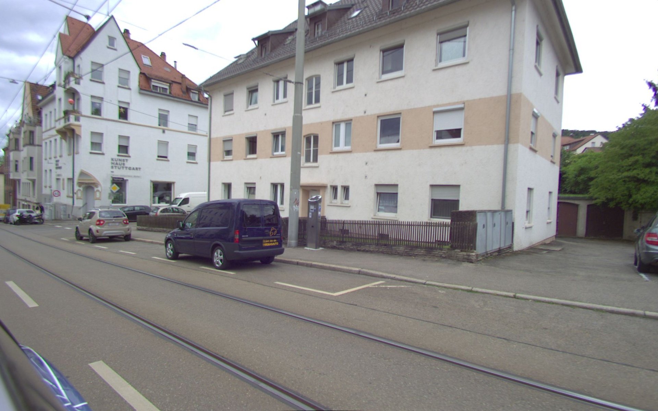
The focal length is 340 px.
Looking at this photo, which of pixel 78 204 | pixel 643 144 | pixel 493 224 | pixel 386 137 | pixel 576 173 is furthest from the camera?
pixel 78 204

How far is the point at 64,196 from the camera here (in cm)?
3451

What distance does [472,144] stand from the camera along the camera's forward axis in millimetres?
12224

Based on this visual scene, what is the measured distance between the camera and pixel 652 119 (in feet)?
60.0

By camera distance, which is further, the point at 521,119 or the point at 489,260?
the point at 521,119

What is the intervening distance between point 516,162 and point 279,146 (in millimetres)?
11976

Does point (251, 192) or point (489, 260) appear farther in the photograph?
point (251, 192)

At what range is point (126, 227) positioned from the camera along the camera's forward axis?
16.6 meters

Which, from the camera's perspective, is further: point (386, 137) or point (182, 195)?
point (182, 195)

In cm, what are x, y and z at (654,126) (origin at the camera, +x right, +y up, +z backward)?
(1668, 383, -1726)

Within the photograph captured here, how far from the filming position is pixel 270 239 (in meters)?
8.72

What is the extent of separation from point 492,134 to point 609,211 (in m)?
15.5

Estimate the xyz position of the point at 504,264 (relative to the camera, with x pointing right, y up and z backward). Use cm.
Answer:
(433, -141, -821)

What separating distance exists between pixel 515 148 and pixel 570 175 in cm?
1708

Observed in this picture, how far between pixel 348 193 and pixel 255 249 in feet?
28.8

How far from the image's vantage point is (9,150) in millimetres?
59020

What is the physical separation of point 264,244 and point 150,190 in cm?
2940

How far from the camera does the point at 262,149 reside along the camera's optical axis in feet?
65.7

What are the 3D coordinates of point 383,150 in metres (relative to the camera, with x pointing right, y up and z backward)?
(2.55, 2.26, -14.62)

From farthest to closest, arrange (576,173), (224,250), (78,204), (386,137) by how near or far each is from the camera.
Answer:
1. (78,204)
2. (576,173)
3. (386,137)
4. (224,250)

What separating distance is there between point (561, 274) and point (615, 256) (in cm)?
739

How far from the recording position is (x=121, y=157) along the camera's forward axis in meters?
33.1

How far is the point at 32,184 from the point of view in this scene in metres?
45.8
